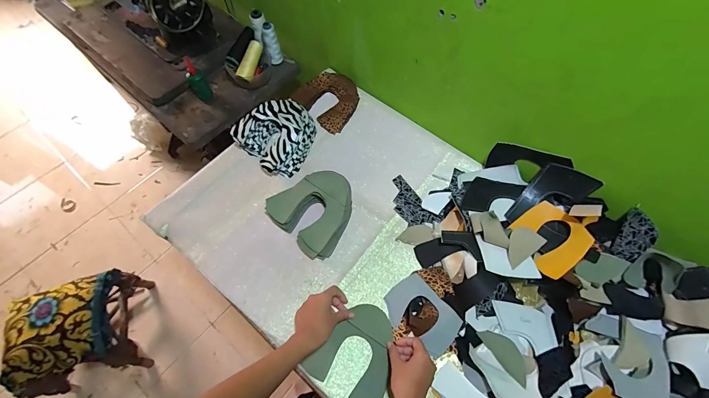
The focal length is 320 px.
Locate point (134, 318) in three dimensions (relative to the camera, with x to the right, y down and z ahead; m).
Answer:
(-0.900, 0.490, 1.305)

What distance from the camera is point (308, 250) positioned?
2.131 feet

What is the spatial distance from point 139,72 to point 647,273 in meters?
1.28

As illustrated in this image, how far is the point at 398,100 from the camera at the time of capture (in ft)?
2.67

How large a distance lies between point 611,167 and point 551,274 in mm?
216

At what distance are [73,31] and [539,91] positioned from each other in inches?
49.15

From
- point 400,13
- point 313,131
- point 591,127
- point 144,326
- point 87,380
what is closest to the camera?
point 591,127

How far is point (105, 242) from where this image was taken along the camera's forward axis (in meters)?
1.46

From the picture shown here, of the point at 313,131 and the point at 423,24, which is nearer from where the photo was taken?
the point at 423,24

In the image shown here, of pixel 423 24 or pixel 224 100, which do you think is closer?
pixel 423 24

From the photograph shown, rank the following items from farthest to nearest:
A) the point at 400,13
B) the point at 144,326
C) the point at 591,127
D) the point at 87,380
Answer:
the point at 144,326, the point at 87,380, the point at 400,13, the point at 591,127

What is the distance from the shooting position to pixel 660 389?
0.49 m

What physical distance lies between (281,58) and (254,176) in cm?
38.9

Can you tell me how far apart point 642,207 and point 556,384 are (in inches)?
13.53

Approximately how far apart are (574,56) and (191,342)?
1501mm

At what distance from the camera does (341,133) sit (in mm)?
816

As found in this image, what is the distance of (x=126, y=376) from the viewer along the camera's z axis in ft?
3.96

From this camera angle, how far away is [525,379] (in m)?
0.54

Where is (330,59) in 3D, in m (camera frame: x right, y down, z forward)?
(-0.066, -0.383, 0.873)

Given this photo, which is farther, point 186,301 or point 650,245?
point 186,301

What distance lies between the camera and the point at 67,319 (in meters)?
0.94

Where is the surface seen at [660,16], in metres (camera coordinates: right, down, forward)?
(0.435, -0.260, 0.452)

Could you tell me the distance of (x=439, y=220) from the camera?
2.278 feet
